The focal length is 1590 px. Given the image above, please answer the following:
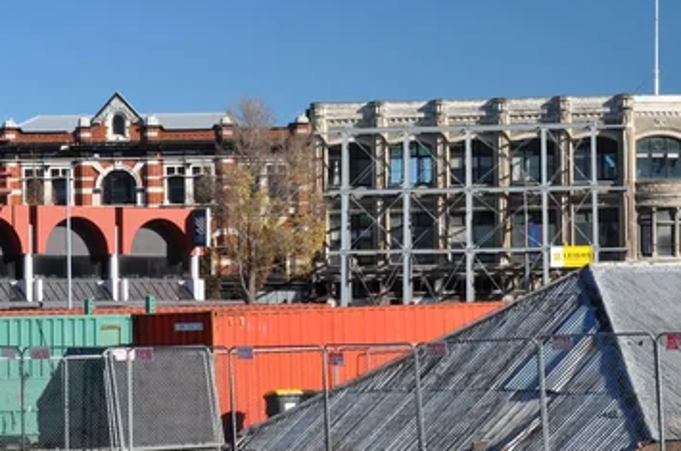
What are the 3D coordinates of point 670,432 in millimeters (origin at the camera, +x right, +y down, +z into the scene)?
(4567, 2868, 21961)

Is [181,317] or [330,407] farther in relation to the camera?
[181,317]

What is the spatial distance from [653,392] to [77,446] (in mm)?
13272

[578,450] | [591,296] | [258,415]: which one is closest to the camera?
[578,450]

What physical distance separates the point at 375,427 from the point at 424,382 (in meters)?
1.38

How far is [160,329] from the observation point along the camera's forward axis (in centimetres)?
3643

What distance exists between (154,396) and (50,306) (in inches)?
1668

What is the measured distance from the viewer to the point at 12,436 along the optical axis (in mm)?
32389

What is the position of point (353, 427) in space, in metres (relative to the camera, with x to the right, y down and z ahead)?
(0.22, 3.26, 25.66)

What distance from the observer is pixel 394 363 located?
89.5 ft

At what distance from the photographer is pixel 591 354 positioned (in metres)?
24.3

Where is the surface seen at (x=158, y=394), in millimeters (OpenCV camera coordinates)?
(-3493, 3236, 30451)

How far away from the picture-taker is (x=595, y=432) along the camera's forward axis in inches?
886

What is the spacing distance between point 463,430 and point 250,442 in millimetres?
4231

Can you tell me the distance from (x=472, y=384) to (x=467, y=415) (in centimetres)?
97

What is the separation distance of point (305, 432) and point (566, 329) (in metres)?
4.57

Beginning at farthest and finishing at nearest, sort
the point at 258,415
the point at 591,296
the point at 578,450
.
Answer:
the point at 258,415 > the point at 591,296 > the point at 578,450

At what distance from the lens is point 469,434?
23.9 meters

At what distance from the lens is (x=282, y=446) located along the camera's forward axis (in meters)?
25.7

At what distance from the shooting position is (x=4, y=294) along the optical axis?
257ft

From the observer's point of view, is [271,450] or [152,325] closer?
[271,450]

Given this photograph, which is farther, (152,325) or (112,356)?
(152,325)

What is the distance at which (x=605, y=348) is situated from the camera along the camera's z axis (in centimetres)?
2427
